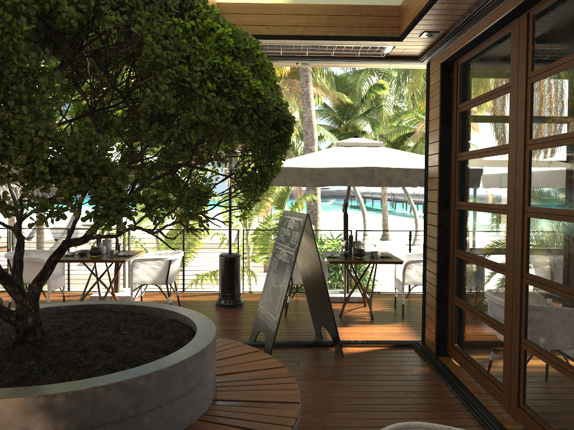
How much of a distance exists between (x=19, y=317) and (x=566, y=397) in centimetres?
306

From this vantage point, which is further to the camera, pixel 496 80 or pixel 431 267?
pixel 431 267

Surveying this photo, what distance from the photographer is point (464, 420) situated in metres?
3.52

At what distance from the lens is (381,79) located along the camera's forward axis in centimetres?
3434

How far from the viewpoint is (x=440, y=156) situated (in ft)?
15.7

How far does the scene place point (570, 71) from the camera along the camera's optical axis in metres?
2.89

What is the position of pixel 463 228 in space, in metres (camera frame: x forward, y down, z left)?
(4.51, 0.21, -1.60)

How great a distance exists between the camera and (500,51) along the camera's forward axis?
3801 mm

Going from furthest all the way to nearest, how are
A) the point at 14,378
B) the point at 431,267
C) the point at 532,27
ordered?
the point at 431,267 → the point at 532,27 → the point at 14,378

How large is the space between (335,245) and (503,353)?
8551 millimetres

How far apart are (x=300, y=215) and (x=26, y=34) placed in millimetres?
3621

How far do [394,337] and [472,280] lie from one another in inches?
58.2

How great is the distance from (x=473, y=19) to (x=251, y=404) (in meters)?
3.17

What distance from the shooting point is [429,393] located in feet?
13.1

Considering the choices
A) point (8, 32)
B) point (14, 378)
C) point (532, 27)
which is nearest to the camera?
point (8, 32)

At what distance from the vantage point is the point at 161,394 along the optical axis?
2155 millimetres

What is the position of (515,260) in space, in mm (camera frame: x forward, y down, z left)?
(3487, 387, -1603)

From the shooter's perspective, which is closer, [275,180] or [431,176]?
[431,176]

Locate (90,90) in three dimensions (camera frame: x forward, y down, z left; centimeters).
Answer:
(262, -60, 104)

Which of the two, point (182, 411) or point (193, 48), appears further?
point (182, 411)

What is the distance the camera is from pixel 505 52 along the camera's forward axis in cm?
371

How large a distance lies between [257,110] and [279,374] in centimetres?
164

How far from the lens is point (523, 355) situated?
3.39 metres
